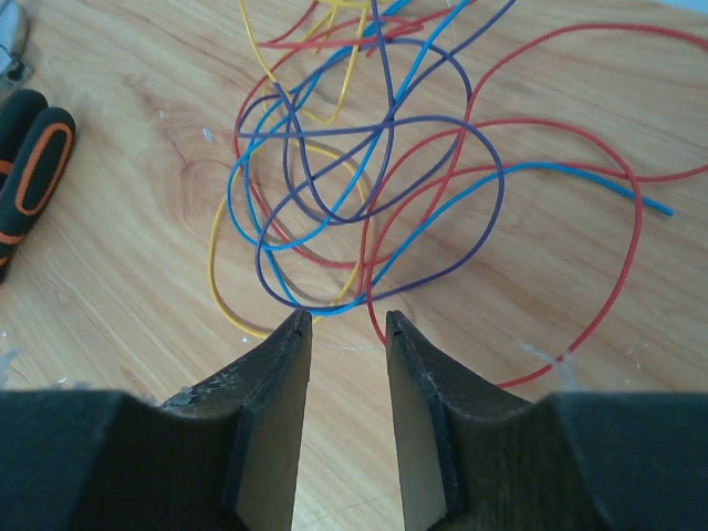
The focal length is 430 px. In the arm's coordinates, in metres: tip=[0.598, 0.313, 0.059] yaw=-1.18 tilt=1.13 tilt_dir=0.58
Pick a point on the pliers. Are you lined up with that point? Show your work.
Pliers: at (38, 132)
Where the gripper would land, going straight down: (364, 326)
Error right in the image ~ -0.197 m
Error up in the image ~ 0.119 m
Image right, in the arm's axes = (cos(yaw), sin(yaw)) = (cos(-1.18), sin(-1.18)) = (0.381, -0.925)
Image up, in the arm's axes = (-sin(yaw), cos(yaw)) = (0.925, 0.381)
Move = error right * image right + error up * image up = -0.197 * (0.381, -0.925) + 0.119 * (0.925, 0.381) = (0.035, 0.228) m
New position = tip + move = (0.598, 0.313) + (0.035, 0.228) = (0.633, 0.541) m
Distance to move = sqrt(0.035**2 + 0.228**2) = 0.231 m
Lined up (within 0.02 m)? 0.231 >= 0.02, so no
